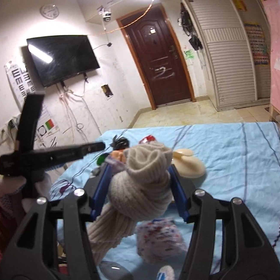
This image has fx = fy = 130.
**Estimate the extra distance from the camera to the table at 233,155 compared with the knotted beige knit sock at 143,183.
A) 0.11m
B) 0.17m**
A

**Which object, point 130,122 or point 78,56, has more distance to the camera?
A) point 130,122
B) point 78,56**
A

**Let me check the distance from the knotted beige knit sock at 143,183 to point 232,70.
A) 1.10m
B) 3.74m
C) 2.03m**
C

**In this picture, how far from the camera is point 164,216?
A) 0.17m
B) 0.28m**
A

